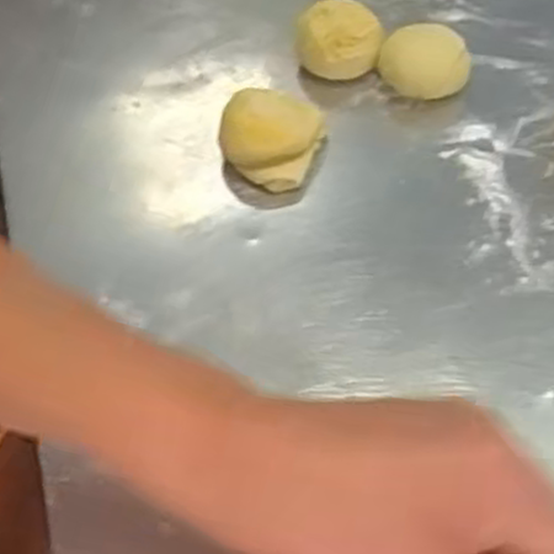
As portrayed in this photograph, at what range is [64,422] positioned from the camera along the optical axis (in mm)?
276

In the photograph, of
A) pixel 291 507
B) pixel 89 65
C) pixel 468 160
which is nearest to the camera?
pixel 291 507

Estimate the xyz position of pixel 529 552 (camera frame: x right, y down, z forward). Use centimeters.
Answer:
(7.4, 8.1, 26.9)

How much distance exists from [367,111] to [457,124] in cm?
5.0

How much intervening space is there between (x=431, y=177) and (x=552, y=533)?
242mm

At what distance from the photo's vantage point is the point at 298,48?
0.513 metres

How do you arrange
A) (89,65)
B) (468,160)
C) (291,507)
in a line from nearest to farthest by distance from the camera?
(291,507) < (468,160) < (89,65)

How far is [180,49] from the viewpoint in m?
0.549

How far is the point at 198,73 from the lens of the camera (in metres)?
0.539

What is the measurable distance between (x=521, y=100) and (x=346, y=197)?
0.116 metres

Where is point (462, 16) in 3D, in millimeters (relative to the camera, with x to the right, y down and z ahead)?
(112, -157, 557)

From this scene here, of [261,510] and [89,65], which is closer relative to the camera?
[261,510]

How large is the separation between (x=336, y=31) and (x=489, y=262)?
6.05 inches

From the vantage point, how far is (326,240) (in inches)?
17.91

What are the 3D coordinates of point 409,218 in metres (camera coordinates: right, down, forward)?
(0.066, -0.029, 0.458)

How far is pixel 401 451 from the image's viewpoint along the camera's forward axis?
263 millimetres

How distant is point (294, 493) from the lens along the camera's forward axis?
26.0 centimetres

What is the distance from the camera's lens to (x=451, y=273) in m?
0.437

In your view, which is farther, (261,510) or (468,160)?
(468,160)

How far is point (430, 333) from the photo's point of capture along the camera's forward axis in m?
0.419

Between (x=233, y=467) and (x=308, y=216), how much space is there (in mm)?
225

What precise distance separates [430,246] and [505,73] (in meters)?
0.135
